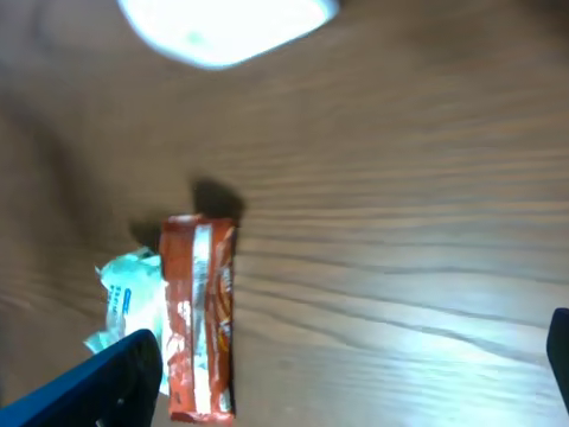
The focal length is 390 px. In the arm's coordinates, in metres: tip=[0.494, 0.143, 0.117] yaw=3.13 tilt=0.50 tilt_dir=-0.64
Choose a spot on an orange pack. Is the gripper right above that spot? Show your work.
Orange pack: pixel (197, 237)
Spot straight below the gripper: (436, 247)
Offset right in the picture: about -0.143 m
Offset up in the picture: about -0.004 m
Picture right, in the arm's axes = (cos(yaw), sin(yaw)) = (cos(3.13), sin(3.13)) = (-1.000, 0.012)
Picture up, in the arm's axes = (-sin(yaw), cos(yaw)) = (-0.012, -1.000)
Move = offset right * picture right + offset up * picture up = -0.143 * (-1.000, 0.012) + (-0.004) * (-0.012, -1.000) = (0.143, 0.002) m
Goal = tip + move = (0.494, 0.143) + (0.143, 0.002) = (0.637, 0.145) m
Length of the move = sqrt(0.143^2 + 0.002^2) = 0.143 m
Lined up (within 0.02 m)? 0.143 >= 0.02, so no
